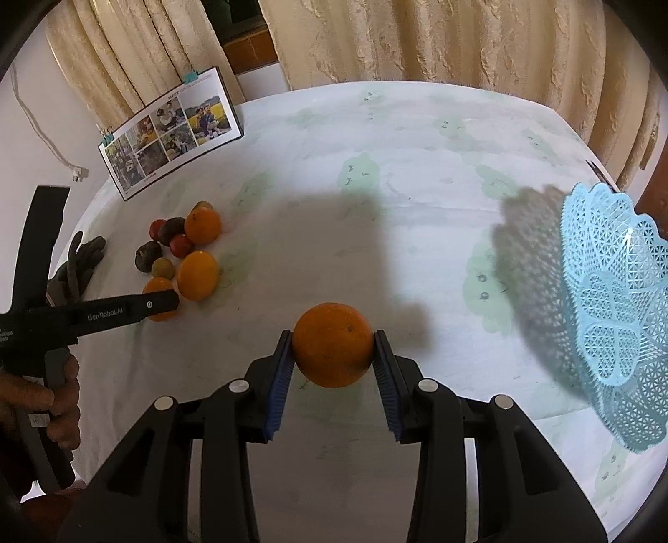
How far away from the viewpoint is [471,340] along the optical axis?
0.478ft

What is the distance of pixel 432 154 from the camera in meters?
0.245

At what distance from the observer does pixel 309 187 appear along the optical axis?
0.255m

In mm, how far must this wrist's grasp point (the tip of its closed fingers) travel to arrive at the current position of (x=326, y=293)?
62

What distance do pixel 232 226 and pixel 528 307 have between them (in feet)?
0.912

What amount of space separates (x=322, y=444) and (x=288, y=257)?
0.477 feet

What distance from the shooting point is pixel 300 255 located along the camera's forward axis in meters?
0.211

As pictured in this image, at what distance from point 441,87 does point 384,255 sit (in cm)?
36.2

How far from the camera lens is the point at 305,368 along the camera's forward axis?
0.355ft

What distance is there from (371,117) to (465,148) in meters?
0.141

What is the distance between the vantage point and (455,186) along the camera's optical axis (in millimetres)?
216

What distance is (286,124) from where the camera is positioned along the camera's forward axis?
0.354 metres

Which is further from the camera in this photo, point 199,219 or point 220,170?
point 220,170

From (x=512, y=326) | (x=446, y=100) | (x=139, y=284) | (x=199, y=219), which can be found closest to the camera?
(x=512, y=326)

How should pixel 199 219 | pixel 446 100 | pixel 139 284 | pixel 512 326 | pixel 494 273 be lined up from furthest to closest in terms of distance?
pixel 446 100 > pixel 139 284 > pixel 199 219 > pixel 494 273 > pixel 512 326

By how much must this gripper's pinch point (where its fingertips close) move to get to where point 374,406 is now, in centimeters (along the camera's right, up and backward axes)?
(2.5, -4.4, -1.1)

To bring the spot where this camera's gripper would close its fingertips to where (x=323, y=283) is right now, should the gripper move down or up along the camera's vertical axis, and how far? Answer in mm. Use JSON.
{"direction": "up", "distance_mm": 29}

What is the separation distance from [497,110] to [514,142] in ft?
0.336

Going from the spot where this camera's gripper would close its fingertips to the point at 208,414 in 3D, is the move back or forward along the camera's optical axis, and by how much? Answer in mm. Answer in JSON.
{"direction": "back", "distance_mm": 69}

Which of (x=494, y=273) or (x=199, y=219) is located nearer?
(x=494, y=273)

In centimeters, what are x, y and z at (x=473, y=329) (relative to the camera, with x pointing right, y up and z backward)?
(9.5, -3.7, -14.9)

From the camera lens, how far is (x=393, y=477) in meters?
0.114

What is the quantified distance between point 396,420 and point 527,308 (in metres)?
0.143

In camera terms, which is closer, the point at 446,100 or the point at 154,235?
the point at 154,235

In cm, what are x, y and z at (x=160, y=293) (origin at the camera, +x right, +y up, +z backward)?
(-14.2, -1.6, -17.9)

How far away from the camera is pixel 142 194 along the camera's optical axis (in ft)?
1.236

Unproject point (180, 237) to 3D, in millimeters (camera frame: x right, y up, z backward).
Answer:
(-158, 39, -235)
